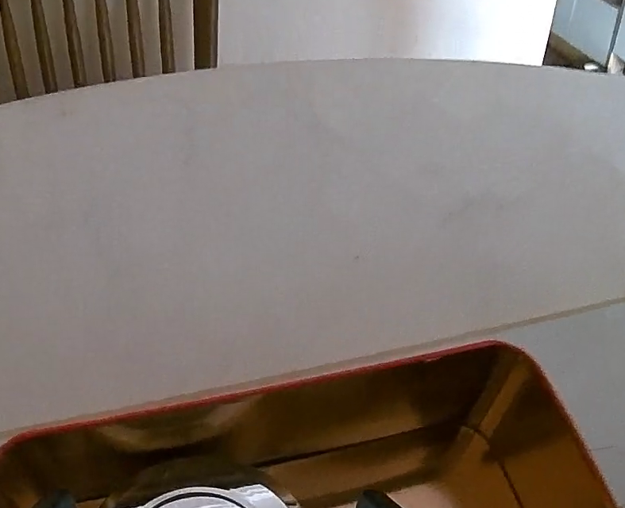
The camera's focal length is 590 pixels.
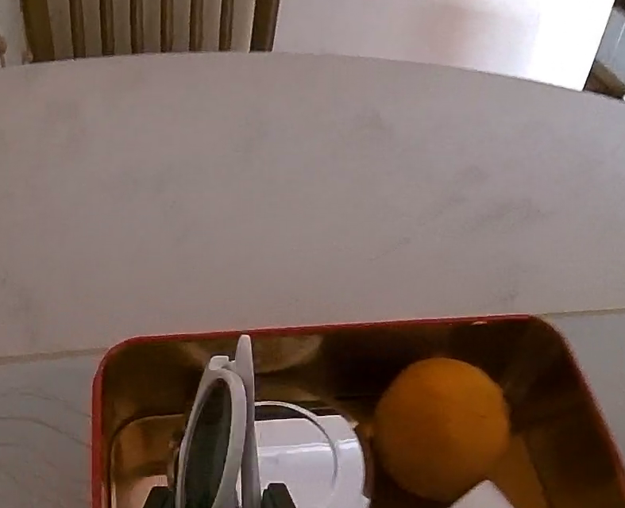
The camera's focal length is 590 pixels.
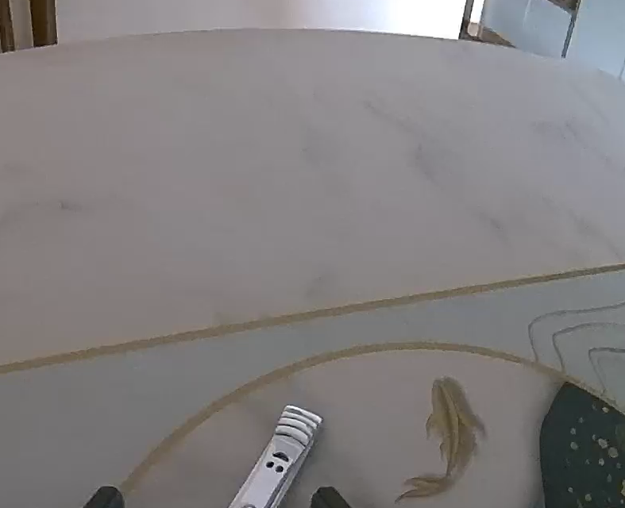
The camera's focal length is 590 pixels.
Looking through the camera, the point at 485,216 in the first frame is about 358mm away.
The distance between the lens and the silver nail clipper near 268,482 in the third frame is 163mm.
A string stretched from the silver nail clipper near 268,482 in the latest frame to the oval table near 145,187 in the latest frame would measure 161mm.
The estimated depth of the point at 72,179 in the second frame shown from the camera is 349mm.
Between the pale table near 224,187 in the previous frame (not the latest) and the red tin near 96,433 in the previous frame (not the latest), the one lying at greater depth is the pale table.
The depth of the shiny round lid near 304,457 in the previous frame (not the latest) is 206mm.
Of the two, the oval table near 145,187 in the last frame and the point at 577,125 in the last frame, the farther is the point at 577,125 in the last frame.
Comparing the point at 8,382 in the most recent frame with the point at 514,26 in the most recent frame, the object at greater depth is the point at 514,26 in the most recent frame.
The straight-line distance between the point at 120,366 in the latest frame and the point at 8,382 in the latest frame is 40mm.
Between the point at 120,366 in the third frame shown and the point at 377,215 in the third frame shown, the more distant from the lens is the point at 377,215 in the third frame shown.
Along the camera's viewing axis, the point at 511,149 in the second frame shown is 458mm out.
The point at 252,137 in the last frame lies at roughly 319mm from the camera.
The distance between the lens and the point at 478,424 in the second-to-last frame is 196mm.
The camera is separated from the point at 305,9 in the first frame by 1123mm.
